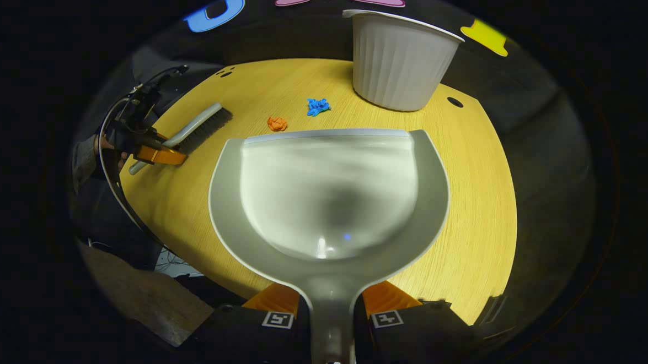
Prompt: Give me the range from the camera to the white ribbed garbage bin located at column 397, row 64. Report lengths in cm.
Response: 22.1

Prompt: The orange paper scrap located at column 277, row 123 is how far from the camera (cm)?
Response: 32.8

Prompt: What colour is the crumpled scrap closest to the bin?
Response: Bright blue.

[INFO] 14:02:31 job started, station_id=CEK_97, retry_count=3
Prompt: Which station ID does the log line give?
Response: The station ID is CEK_97.

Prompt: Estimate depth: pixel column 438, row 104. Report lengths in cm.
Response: 36.5

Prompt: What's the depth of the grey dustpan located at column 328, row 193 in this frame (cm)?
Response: 16.9

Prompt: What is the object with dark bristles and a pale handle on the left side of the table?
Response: It is a hand brush.

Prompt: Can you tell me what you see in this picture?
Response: I see a dustpan held over a wooden table with two crumpled scraps, a brush held by another gripper on the left, and a ribbed bin at the back.

